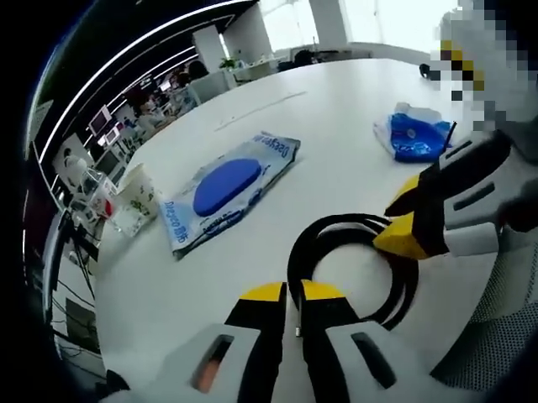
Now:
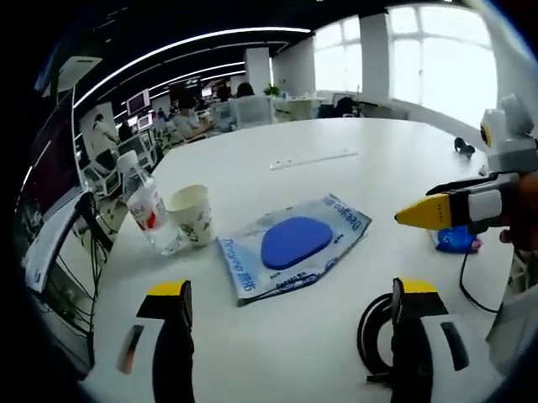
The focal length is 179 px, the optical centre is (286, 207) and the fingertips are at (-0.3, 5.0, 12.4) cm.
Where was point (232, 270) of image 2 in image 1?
[169, 227]
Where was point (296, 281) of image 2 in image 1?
[221, 222]
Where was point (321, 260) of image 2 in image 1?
[248, 195]
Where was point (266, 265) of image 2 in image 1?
[198, 214]
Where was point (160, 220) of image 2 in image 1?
[114, 205]
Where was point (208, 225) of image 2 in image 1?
[153, 195]
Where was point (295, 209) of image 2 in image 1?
[226, 155]
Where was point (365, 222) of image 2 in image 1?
[293, 145]
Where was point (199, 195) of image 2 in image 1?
[137, 170]
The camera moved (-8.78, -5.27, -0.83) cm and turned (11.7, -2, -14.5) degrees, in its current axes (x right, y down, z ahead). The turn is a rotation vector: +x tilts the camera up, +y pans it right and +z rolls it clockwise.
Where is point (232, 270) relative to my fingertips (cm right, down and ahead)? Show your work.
Match in image 1: (169, 227)
Lens distortion: too large to triangulate
Depth by eye ≈ 20.9 cm
Right of the camera ≈ -6.8 cm
Down from the camera ≈ 8.0 cm
From the fingertips = (right, down, depth) − fingertips = (-6.8, 8.0, 20.9) − (-0.3, 5.0, 12.4) = (-6.5, 3.0, 8.5) cm
Would the fingertips close on that exact spot? no
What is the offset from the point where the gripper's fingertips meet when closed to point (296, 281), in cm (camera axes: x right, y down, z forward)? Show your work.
Match in image 1: (221, 222)
Lens distortion: small
Without the rotation = (221, 222) rotated by (-11.7, 2, 14.5) degrees = (220, 243)
Disparity in x = 220 − 296 = -76 px
Pixels from centre = 220 − 286 = -66 px
Depth = (focal length × move right − pixels from centre × move ahead) / disparity = (179 × (-8.78) − (-66) × (-0.83)) / (-76) = (-1571.62 − 54.78) / (-76) = -1626.4 / (-76) = 21.4 cm
Right of the camera ≈ 1.2 cm
Down from the camera ≈ 9.4 cm
From the fingertips = (right, down, depth) − fingertips = (1.2, 9.4, 21.4) − (-0.3, 5.0, 12.4) = (1.5, 4.4, 9.0) cm
Would the fingertips close on that exact spot? no
